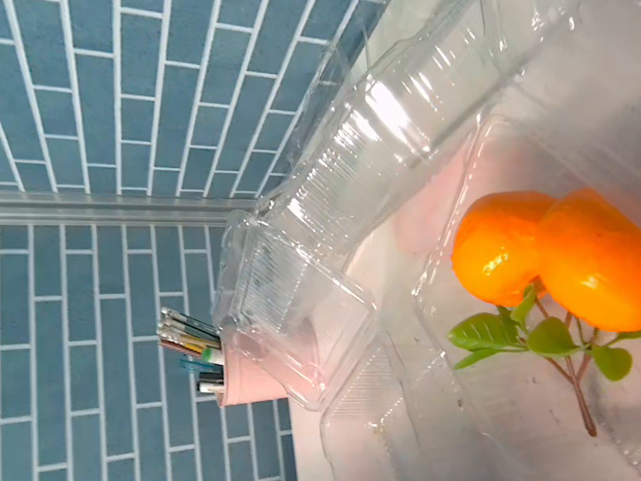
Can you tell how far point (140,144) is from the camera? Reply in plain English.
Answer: Point (140,144) lies at roughly 70.1 centimeters from the camera.
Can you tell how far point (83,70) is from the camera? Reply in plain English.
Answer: Point (83,70) lies at roughly 56.7 centimeters from the camera.
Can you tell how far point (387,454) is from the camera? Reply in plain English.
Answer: Point (387,454) lies at roughly 47.2 centimeters from the camera.
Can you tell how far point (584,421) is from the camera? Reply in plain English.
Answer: Point (584,421) lies at roughly 26.2 centimeters from the camera.
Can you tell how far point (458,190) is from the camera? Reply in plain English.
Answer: Point (458,190) lies at roughly 37.8 centimeters from the camera.
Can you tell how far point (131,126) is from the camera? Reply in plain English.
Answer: Point (131,126) lies at roughly 66.1 centimeters from the camera.
